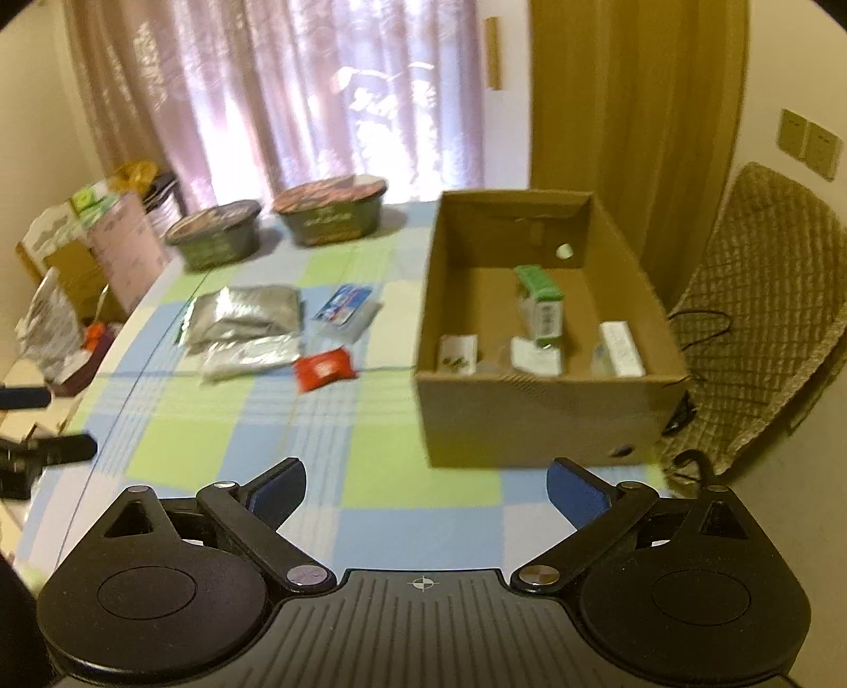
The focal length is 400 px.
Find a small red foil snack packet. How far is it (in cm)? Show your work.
Pixel: (316, 371)
Edges: (296, 377), (351, 361)
Apparent span = √((351 - 296)² + (377 - 361)²) = 57 px
Real span ≈ 6.8 cm
Distance = focal length × real span / apparent span = 400 × 6.8 / 57 = 47.7 cm
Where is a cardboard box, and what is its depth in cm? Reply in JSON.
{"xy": [483, 419], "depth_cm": 30.1}
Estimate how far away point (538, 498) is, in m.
0.333
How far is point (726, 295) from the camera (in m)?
0.645
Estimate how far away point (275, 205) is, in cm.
62.2
